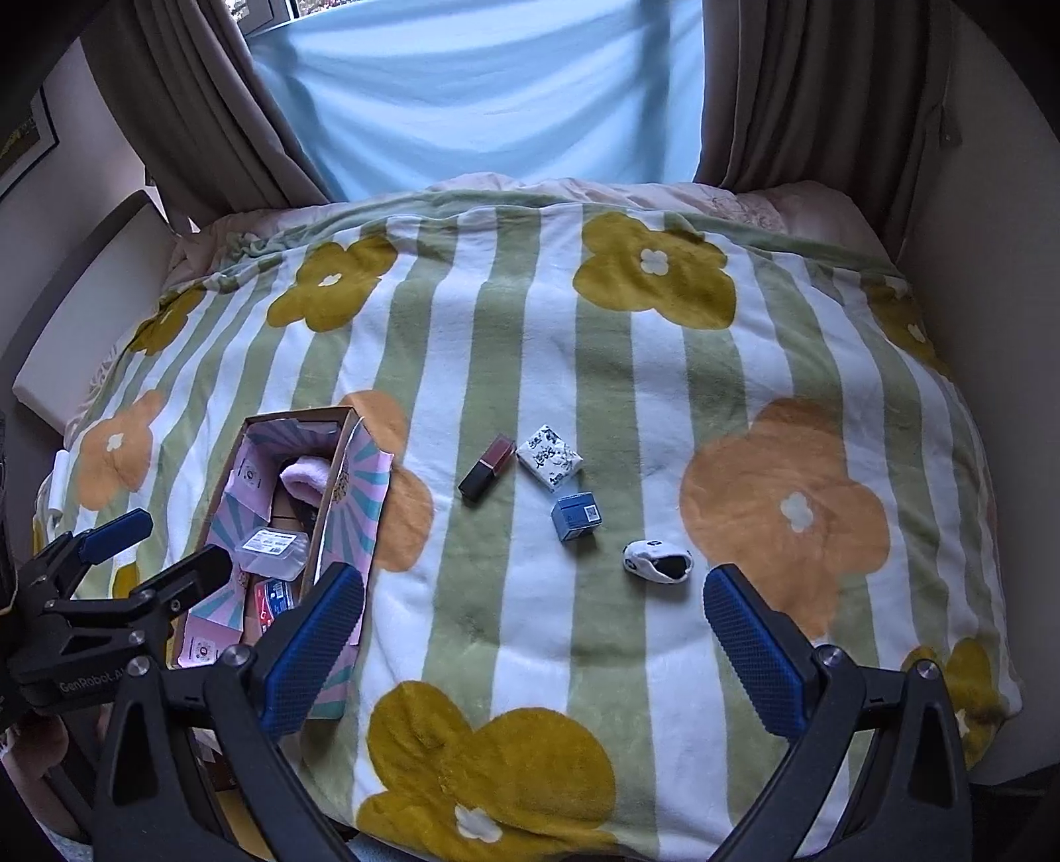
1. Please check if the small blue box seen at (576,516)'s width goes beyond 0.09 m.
no
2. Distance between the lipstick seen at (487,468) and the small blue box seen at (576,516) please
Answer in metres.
0.107
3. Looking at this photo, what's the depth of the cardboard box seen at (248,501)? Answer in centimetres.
38.3
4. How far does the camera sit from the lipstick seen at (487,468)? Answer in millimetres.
422
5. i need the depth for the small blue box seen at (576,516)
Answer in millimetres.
375
